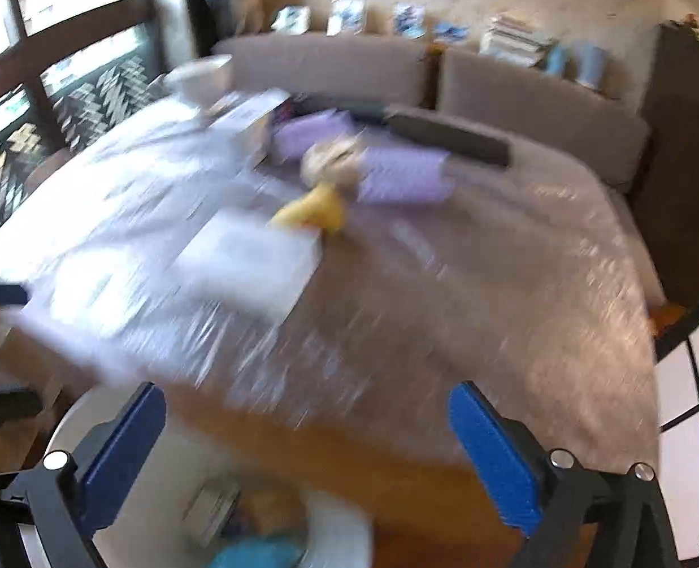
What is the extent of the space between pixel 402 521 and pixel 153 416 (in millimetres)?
127

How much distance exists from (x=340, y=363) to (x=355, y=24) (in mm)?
1562

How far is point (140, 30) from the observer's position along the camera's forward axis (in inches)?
41.34

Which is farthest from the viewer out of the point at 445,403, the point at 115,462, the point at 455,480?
the point at 445,403

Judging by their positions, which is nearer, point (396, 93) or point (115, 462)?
point (115, 462)

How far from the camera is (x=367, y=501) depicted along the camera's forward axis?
0.149 meters

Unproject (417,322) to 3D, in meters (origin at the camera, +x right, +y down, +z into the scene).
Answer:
(0.043, 0.024, 0.216)

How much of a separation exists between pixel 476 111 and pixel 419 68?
10.75 inches

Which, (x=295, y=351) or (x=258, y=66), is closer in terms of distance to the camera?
(x=295, y=351)

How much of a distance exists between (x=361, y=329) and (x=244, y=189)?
17.6cm

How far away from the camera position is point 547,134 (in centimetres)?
113.5

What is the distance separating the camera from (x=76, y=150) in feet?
3.352

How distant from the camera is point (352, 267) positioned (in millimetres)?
243

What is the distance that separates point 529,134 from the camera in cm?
116.2

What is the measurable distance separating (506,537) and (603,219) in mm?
330

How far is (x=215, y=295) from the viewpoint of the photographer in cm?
22.3

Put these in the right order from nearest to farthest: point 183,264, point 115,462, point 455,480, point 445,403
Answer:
point 115,462
point 455,480
point 445,403
point 183,264

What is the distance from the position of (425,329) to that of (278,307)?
3.58 inches

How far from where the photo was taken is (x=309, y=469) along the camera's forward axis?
0.158 m

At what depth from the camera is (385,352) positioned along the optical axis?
20.3 cm

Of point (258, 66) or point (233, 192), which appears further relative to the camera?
point (258, 66)

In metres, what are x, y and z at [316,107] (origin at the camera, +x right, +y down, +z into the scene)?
(-0.035, -0.216, 0.387)

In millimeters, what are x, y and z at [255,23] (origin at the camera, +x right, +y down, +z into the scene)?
(-383, -1188, 1217)
